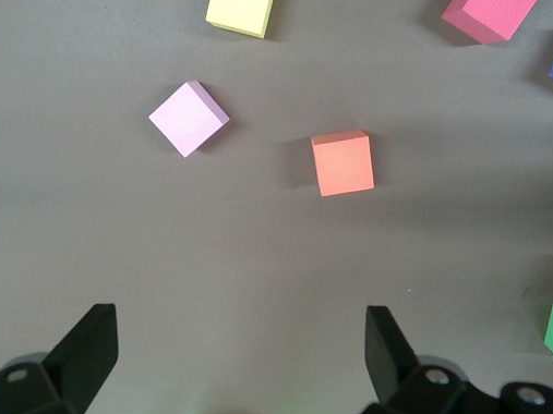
Query: To narrow the gap between the orange block near <343, 154> and the purple block near <190, 116> by nudging only the purple block near <190, 116>, which side of the purple block near <190, 116> do you touch, right or left, in the camera's view?
Result: Left
Query: Swiping the orange block near <343, 154> away from the gripper: left or right, from the camera's view?
Result: Right
